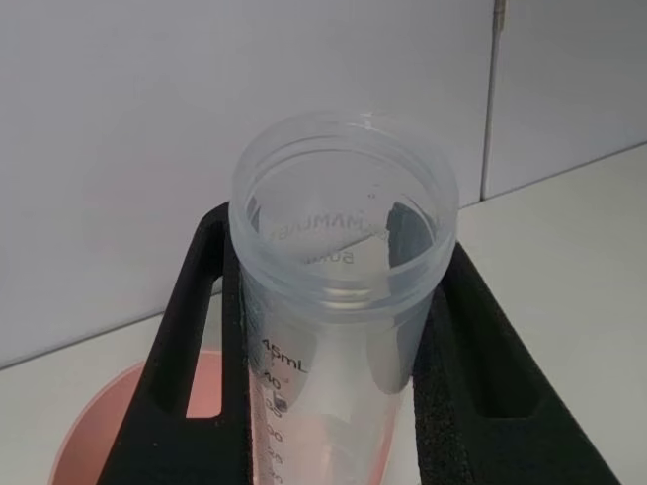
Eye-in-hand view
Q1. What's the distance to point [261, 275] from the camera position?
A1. 94 mm

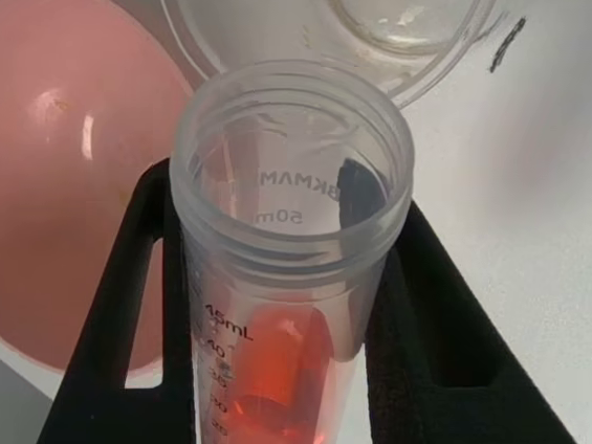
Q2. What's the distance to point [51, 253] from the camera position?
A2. 294 mm

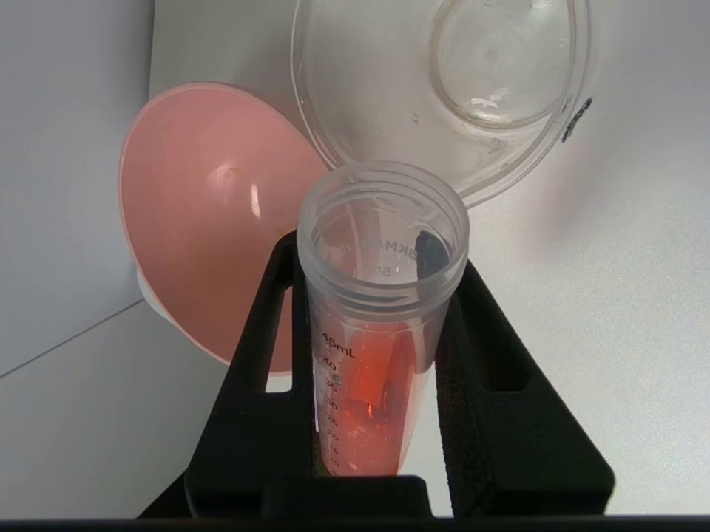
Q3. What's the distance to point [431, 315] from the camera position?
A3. 96 mm

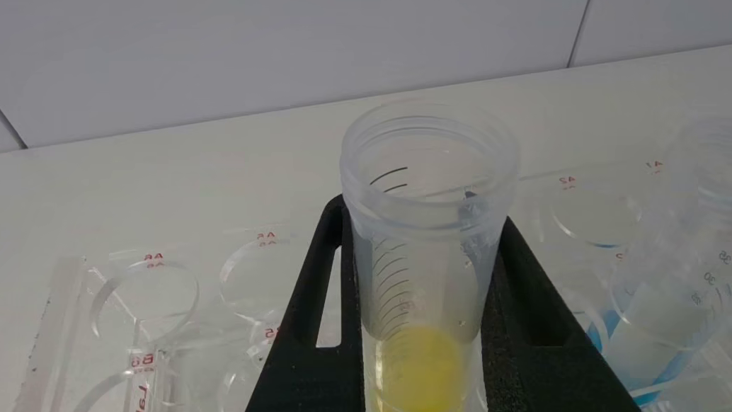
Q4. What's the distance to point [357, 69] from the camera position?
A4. 317 mm

